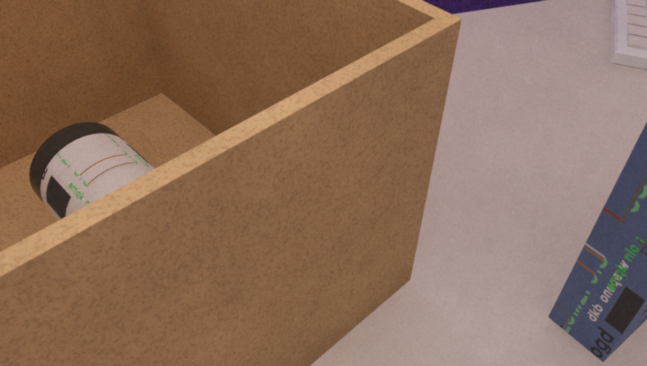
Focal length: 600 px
<question>Of the spot at pixel (581, 164) and the spot at pixel (406, 341), which is a longer way from the camera?</question>
<answer>The spot at pixel (581, 164).</answer>
<question>What's the z-distance of the spot at pixel (129, 17) from the camera? Measure in metres.</question>
<answer>0.418 m.</answer>
<question>Does the camera see the spot at pixel (33, 202) from a shorter distance than the spot at pixel (526, 335)? Write 1 for yes and 0 for no.</question>
<answer>0</answer>
<question>Of the spot at pixel (146, 214) and the spot at pixel (91, 181), is the latter farther from the camera? Write 1 for yes and 0 for no.</question>
<answer>1</answer>
